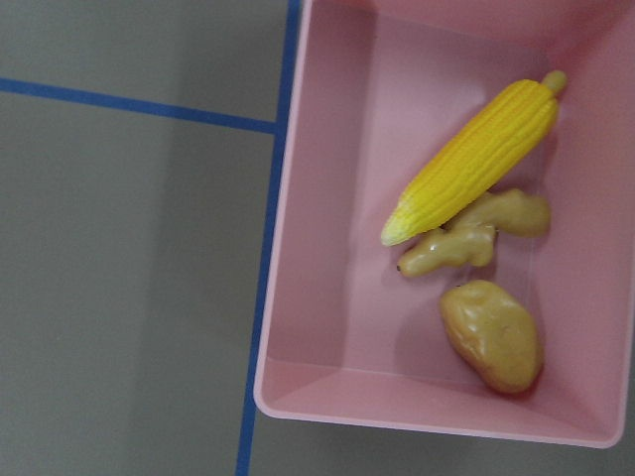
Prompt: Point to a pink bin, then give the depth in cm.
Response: x=288, y=297, 36.8 cm

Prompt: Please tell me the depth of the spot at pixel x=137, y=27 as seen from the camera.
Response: About 35.8 cm

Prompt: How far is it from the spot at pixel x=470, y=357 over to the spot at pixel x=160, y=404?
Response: About 24.4 cm

